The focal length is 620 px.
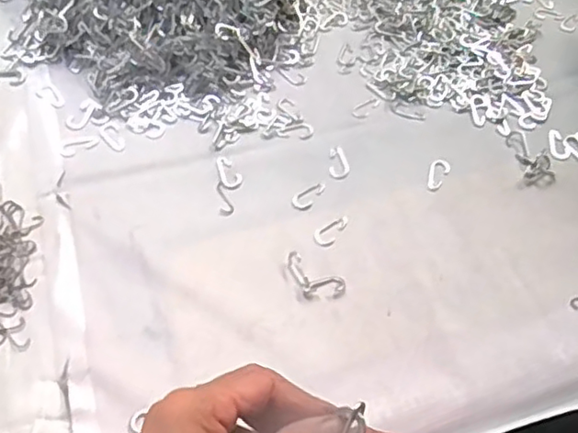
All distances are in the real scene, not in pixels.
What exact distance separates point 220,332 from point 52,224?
188 mm

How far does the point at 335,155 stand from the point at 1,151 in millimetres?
323

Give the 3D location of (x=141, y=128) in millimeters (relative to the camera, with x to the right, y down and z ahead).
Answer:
(-147, -88, 630)

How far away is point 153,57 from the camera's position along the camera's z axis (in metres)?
0.64

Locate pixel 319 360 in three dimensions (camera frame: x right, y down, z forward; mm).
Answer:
(24, 115, 494)

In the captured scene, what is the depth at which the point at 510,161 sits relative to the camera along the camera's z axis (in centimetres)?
60.9

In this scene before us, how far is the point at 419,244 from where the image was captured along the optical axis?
550 millimetres

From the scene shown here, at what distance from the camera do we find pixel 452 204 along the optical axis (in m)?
0.58

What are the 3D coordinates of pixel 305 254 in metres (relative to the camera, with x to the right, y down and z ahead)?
(0.015, 0.034, 0.546)

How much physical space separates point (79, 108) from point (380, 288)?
35.7cm

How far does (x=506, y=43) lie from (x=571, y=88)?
0.09m

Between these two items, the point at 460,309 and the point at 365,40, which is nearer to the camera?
the point at 460,309

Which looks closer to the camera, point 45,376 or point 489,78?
point 45,376

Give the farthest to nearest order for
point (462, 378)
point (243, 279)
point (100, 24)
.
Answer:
point (100, 24), point (243, 279), point (462, 378)

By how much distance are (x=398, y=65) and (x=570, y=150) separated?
202 mm

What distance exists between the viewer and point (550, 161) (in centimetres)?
60.2

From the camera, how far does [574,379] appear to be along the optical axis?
48.4 centimetres

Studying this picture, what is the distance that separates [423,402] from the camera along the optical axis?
47.1 cm

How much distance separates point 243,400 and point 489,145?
1.445ft

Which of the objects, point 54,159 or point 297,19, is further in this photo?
point 297,19

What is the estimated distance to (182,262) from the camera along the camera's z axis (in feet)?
1.77

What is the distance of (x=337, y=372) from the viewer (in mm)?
487

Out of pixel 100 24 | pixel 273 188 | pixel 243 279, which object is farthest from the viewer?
pixel 100 24
